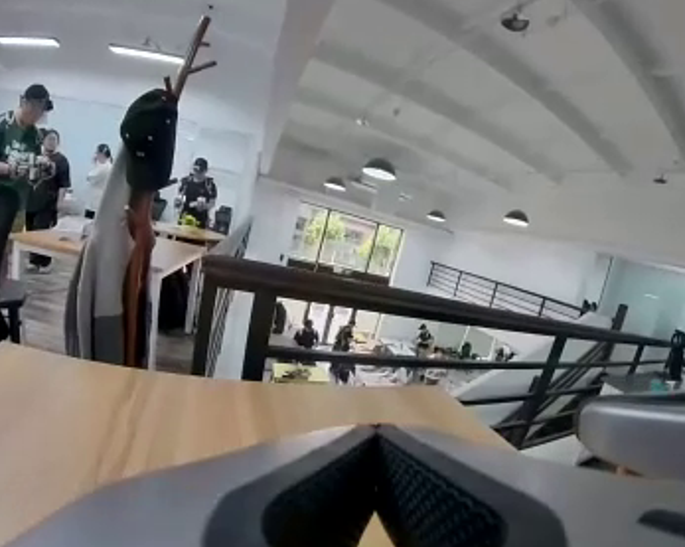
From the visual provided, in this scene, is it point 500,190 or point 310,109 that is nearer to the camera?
point 310,109

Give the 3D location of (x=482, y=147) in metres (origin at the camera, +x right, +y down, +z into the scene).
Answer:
(2.470, -2.296, 4.716)

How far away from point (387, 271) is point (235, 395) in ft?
21.092

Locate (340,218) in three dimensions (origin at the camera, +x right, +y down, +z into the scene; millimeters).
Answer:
(-53, -1258, 6655)

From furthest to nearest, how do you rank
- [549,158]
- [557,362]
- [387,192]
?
[387,192], [549,158], [557,362]

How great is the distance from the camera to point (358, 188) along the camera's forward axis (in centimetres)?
659.4

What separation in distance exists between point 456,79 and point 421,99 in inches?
25.30

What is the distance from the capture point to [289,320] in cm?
658.1

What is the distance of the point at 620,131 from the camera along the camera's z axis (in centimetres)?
287.8

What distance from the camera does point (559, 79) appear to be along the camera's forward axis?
2.620m

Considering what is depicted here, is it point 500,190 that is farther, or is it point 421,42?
point 500,190

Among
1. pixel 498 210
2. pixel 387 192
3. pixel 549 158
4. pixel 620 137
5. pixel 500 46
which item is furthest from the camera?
pixel 387 192

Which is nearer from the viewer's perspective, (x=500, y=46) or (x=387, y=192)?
(x=500, y=46)

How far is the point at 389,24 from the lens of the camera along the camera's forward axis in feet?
9.004

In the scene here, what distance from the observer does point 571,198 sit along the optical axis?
4.615 metres

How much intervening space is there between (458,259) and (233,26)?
611.5cm

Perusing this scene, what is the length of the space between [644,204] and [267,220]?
7403mm

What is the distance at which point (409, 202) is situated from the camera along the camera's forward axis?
21.719ft

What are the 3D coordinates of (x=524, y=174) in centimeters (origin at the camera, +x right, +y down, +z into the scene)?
(364.7, -204.7, 519.7)

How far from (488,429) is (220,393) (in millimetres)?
650

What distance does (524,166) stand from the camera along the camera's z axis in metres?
4.861

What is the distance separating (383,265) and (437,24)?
500.4 cm

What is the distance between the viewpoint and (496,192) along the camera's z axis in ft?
19.022
